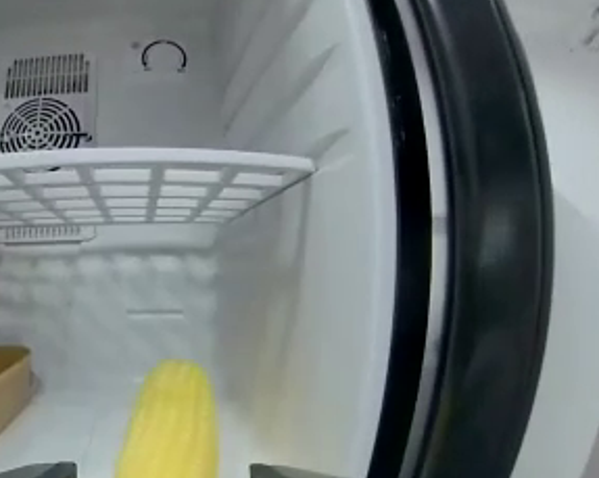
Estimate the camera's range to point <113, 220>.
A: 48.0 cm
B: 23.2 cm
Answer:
B
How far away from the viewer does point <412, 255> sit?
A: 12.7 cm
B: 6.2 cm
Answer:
A
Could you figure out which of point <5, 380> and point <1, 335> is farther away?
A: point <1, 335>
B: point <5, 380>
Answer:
A
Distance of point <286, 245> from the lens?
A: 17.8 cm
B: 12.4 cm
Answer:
A
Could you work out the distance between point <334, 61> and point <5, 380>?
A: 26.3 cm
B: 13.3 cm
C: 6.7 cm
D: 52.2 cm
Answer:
A
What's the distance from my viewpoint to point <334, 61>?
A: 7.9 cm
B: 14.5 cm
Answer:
B
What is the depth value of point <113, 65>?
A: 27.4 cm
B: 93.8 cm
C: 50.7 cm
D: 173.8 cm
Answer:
A
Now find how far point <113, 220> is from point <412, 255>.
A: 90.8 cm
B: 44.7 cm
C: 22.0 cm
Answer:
C
